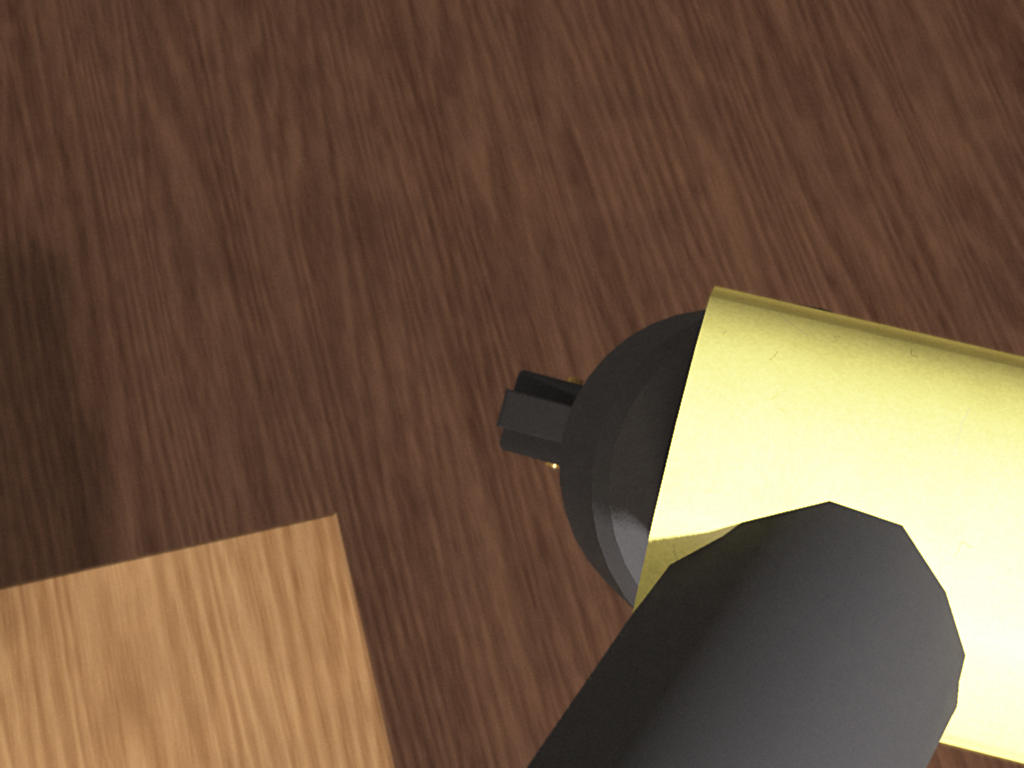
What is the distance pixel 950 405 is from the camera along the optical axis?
274 mm

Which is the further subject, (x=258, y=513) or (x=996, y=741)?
(x=258, y=513)

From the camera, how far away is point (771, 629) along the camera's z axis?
0.831ft

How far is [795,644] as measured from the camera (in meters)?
0.252

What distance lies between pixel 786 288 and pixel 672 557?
174.1 centimetres

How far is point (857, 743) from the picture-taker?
24.8cm

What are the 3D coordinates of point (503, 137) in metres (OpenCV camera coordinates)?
(-0.009, -0.262, 2.077)

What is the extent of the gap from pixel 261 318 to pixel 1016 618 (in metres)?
1.735

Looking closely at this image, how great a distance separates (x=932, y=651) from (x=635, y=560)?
10.7cm

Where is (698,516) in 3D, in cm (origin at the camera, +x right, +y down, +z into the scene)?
(2.6, 1.8, 27.1)

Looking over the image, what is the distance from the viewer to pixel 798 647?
0.252 metres

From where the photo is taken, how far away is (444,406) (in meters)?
1.923

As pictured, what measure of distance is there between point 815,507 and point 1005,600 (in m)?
0.029

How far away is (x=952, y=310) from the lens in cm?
198.0

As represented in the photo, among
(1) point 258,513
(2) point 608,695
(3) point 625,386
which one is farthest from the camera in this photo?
(1) point 258,513

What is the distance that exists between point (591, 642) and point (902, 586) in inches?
61.35

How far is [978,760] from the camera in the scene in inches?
69.16

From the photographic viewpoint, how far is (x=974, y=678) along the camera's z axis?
0.271 m

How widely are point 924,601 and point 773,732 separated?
0.114 feet

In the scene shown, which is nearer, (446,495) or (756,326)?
(756,326)

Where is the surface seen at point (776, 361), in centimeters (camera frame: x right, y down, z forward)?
(3.8, -0.3, 27.7)

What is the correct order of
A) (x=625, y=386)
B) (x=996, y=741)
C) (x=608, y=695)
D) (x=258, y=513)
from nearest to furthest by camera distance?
(x=608, y=695) → (x=996, y=741) → (x=625, y=386) → (x=258, y=513)
